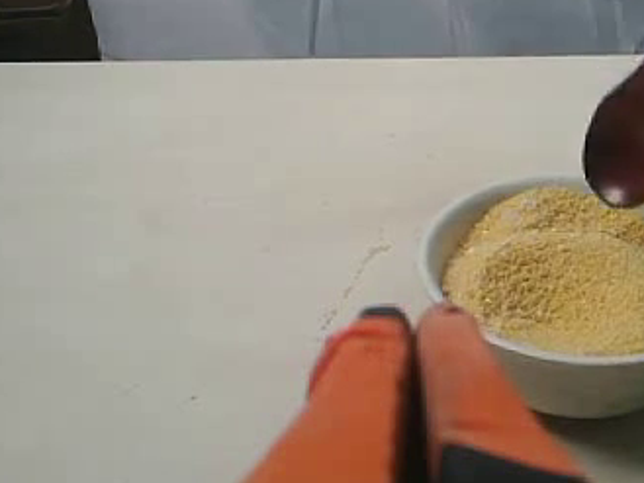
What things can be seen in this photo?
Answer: A white bowl of yellowish granules, a pale tabletop, orange and black gripper fingers, and a dark rounded object at the right edge are in view.
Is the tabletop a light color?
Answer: Yes, it is.
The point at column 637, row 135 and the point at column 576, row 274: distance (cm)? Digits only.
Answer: 6.9
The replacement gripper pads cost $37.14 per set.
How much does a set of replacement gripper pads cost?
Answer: A set of replacement gripper pads costs $37.14.
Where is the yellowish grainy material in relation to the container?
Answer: The yellowish grainy material is in the round white bowl.
